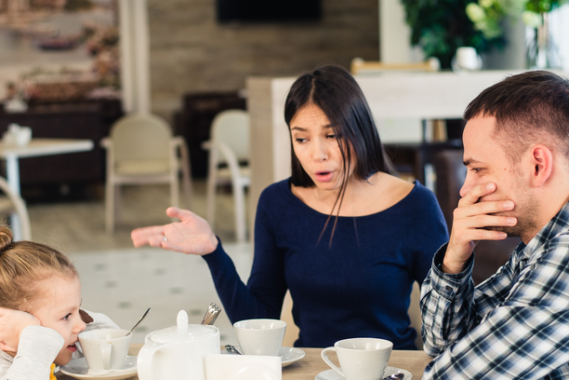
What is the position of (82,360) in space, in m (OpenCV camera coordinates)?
(-0.36, 0.30, 1.57)

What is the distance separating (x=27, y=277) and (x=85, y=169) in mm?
7813

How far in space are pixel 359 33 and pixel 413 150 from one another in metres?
6.85

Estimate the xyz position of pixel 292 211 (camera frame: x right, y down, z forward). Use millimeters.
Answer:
(18, 51, 2046)

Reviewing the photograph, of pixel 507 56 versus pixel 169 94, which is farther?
pixel 169 94

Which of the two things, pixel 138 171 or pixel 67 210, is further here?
pixel 67 210

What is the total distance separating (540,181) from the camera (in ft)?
4.19

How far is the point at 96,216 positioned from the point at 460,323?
7100mm

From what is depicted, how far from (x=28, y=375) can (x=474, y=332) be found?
26.0 inches

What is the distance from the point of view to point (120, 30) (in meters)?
11.0

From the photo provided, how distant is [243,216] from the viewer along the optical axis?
21.7 ft

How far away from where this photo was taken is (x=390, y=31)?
781 cm

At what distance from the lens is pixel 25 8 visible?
422 inches

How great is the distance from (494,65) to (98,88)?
5.49m

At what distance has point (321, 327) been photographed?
6.45 feet

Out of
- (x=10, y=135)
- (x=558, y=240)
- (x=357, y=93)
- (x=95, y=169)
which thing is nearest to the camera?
(x=558, y=240)

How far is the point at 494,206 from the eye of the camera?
1.28m

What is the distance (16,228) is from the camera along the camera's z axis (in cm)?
563

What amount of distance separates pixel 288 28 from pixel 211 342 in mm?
10320

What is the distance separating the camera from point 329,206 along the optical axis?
2.02m

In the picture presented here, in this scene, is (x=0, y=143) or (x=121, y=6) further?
(x=121, y=6)

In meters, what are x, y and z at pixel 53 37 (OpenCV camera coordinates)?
(-2.82, -1.86, 10.82)

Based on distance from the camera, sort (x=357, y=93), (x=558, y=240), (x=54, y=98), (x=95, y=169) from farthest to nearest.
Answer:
(x=54, y=98) > (x=95, y=169) > (x=357, y=93) > (x=558, y=240)
